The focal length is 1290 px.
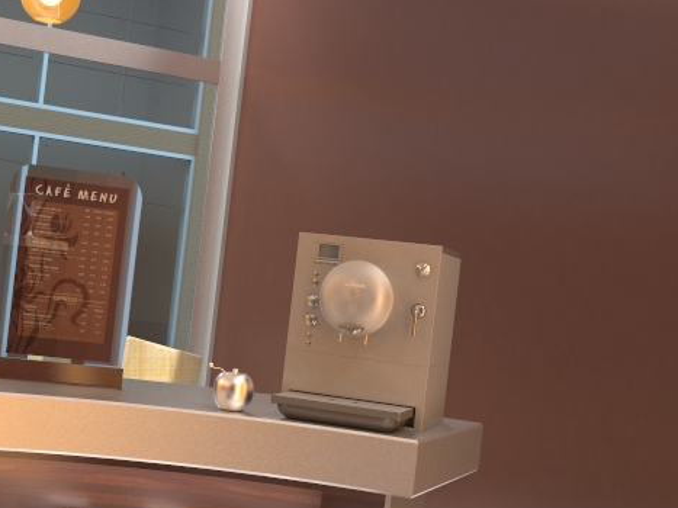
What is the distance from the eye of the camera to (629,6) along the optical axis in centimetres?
468

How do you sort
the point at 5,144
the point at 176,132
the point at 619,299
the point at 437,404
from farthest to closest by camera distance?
the point at 176,132 → the point at 5,144 → the point at 619,299 → the point at 437,404

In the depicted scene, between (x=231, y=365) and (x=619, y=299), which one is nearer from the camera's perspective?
(x=619, y=299)

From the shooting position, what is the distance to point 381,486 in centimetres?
222

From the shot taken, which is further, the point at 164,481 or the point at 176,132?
the point at 176,132

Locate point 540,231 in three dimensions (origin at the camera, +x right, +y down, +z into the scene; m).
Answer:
(0.77, -0.09, 5.07)

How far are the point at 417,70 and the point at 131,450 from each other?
164 inches

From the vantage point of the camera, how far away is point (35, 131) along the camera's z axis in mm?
7205

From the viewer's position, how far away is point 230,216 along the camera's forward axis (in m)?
7.74

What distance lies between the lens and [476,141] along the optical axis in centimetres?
561

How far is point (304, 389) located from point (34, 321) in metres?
0.54

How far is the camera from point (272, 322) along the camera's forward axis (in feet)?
23.4

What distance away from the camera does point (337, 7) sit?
691 cm

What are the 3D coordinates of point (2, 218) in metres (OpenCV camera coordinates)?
(-1.90, -0.20, 7.12)

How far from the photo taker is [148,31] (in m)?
7.55

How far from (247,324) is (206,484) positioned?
4.97m

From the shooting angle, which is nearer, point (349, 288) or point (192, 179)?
point (349, 288)

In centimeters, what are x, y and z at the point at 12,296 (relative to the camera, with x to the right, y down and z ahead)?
(-63, 8, 243)

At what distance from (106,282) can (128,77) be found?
519cm

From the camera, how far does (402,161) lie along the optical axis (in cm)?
617

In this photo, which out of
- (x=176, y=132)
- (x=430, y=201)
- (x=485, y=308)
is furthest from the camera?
(x=176, y=132)

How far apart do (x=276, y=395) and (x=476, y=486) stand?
314 cm

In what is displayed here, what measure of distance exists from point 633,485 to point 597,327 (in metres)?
0.61
